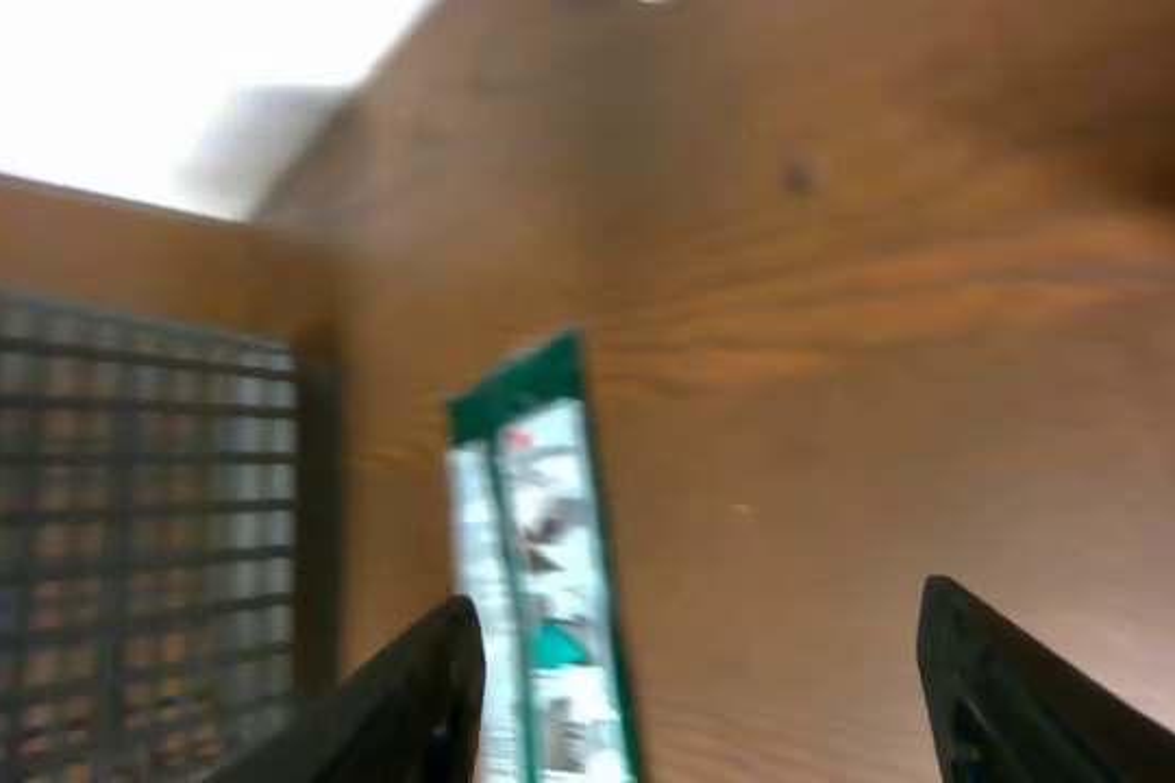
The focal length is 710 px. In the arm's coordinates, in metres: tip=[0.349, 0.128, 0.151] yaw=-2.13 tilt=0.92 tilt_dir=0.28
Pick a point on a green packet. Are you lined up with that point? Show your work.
Green packet: pixel (532, 544)
Where the gripper would land, going straight down: (1062, 558)
Error right in the image ~ -0.256 m
Error up in the image ~ -0.013 m
Image right, in the arm's axes = (cos(yaw), sin(yaw)) = (cos(-2.13), sin(-2.13)) = (-0.531, -0.848)
Image up, in the arm's axes = (-sin(yaw), cos(yaw)) = (0.848, -0.531)
Move = error right * image right + error up * image up = -0.256 * (-0.531, -0.848) + (-0.013) * (0.848, -0.531) = (0.125, 0.224) m
Goal = tip + move = (0.349, 0.128) + (0.125, 0.224) = (0.474, 0.352) m
Distance to move = sqrt(0.125**2 + 0.224**2) = 0.257 m
Lined up (within 0.02 m)? 0.257 >= 0.02, so no
